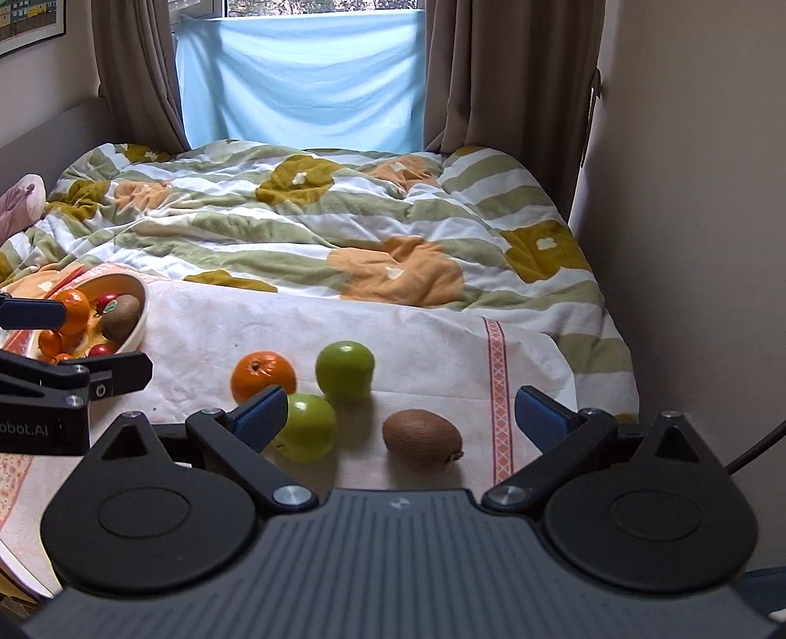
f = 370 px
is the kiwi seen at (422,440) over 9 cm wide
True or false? False.
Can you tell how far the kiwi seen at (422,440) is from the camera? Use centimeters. 25.2 cm.
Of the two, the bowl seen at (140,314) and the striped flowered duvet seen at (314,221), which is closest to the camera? The bowl.
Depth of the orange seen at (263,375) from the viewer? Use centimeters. 28.3 cm.
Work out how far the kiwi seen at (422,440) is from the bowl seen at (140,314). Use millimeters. 339 mm.
